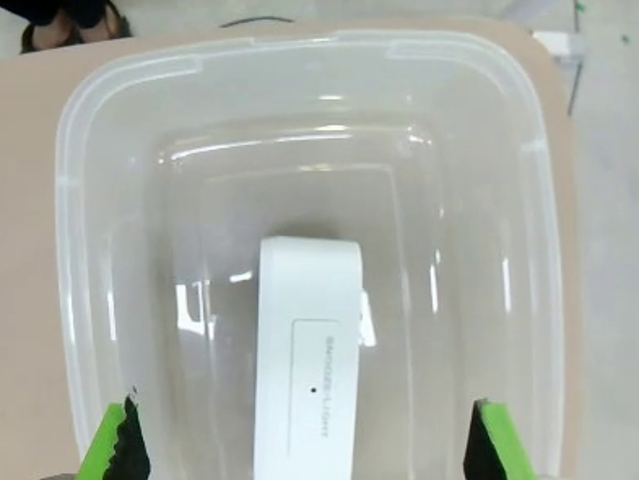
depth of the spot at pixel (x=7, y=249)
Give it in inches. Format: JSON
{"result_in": 12.7}
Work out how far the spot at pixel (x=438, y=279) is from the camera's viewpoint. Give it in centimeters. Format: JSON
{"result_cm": 34.2}
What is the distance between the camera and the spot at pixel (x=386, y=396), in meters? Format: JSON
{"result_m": 0.343}
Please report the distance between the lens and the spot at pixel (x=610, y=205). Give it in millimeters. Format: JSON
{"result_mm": 1298}
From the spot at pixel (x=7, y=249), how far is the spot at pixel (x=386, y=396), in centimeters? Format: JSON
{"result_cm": 24.5}
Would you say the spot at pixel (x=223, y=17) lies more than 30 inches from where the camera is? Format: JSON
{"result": true}
